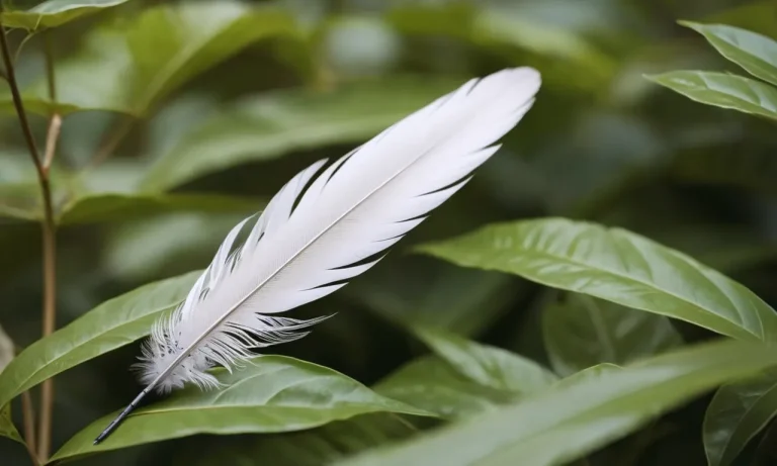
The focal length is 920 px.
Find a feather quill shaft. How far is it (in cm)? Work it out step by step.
Position in the image: (329, 231)
Opposite edges: (95, 441), (535, 71)
Span in the image = sqrt((535 - 95)^2 + (441 - 71)^2) = 575 px
Actual span: about 15.2 cm
Distance from the camera = focal length * actual span / span in the image = 920 * 15.2 / 575 = 24.3 cm
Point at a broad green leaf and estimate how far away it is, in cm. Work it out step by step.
Position in the image: (243, 407)
Opposite edges: (52, 459), (425, 413)
Span in the image = sqrt((425 - 52)^2 + (459 - 413)^2) = 376 px
Actual span: about 9.1 cm
Distance from the camera = focal length * actual span / span in the image = 920 * 9.1 / 376 = 22.3 cm
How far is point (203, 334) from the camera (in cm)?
24.0
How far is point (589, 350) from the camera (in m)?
0.272
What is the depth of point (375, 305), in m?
0.357
